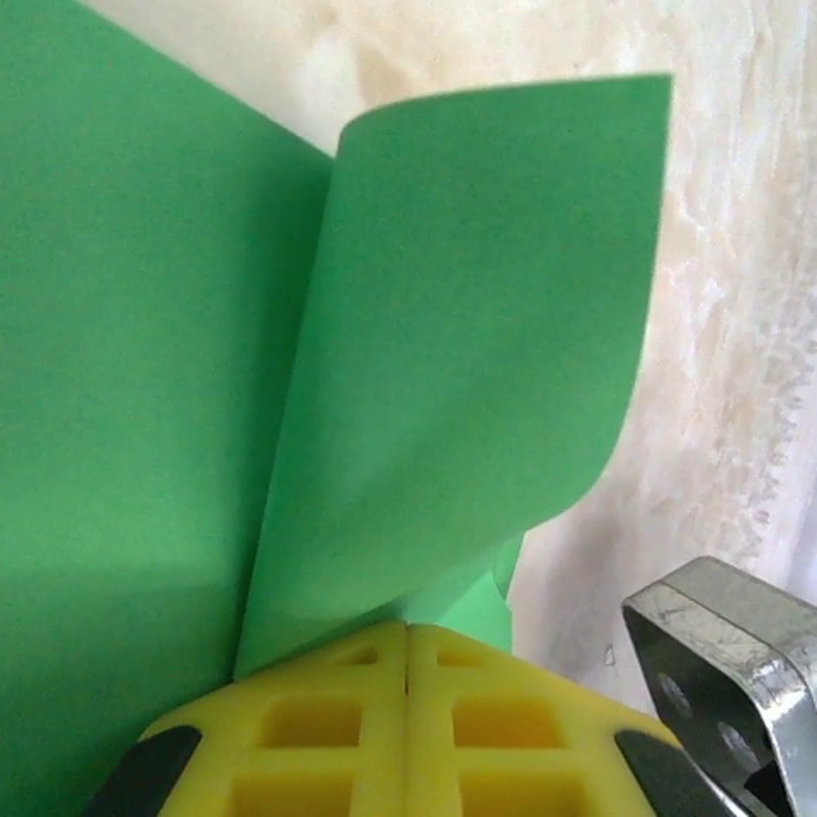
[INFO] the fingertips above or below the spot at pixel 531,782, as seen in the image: above
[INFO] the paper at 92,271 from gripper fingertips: 66 millimetres
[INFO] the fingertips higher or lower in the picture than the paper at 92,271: lower
